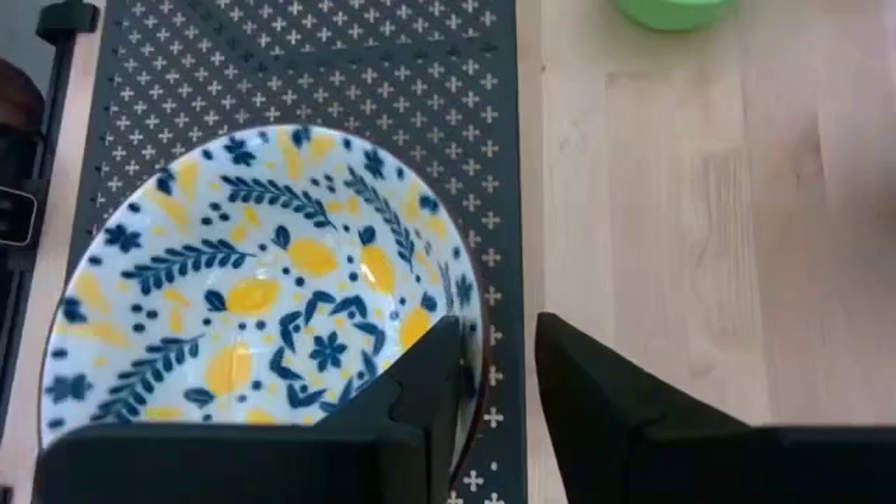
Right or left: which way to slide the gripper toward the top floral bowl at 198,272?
left
